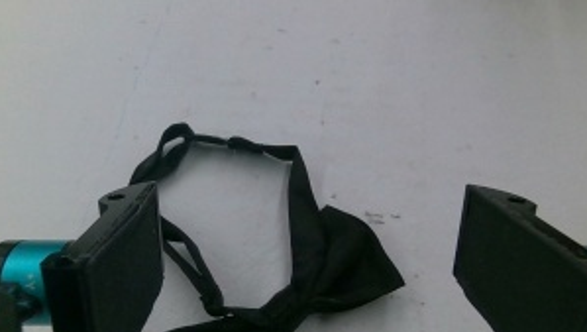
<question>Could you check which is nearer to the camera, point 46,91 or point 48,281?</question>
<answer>Point 48,281</answer>
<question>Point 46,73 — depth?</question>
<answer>~9.8 inches</answer>
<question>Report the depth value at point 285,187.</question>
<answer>~8.1 inches</answer>
